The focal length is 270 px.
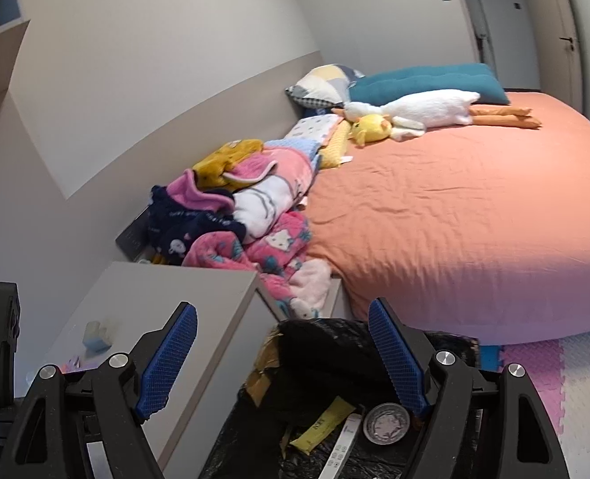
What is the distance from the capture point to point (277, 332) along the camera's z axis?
0.420 metres

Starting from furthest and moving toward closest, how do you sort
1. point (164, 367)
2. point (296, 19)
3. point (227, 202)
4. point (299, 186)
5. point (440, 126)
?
point (296, 19) → point (440, 126) → point (299, 186) → point (227, 202) → point (164, 367)

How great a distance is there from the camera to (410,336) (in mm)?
85

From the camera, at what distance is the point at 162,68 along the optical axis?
73.4 cm

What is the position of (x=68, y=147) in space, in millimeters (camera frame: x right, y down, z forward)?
(-577, -232, 483)

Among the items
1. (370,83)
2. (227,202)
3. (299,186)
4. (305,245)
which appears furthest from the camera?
(370,83)

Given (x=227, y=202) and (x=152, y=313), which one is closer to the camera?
(x=152, y=313)

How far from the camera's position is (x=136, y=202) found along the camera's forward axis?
2.281 feet

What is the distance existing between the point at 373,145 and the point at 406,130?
0.195m

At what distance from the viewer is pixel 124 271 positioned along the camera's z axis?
0.557m

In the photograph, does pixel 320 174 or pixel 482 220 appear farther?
pixel 320 174

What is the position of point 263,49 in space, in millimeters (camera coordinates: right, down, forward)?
(-177, -1145, 1332)

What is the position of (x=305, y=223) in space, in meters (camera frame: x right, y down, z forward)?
(0.031, -0.049, 0.829)

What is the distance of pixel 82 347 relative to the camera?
38.9 cm

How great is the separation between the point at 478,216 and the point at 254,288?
0.685m

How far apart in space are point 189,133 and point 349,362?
0.884 m

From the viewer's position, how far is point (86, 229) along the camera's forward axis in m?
0.548

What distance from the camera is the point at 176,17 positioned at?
2.468ft

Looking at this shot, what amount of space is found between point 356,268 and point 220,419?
537 millimetres

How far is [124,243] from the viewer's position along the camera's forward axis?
653mm

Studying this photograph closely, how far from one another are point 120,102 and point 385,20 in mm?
2414

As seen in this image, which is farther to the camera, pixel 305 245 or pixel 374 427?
pixel 305 245

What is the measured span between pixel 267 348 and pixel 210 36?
1.270m
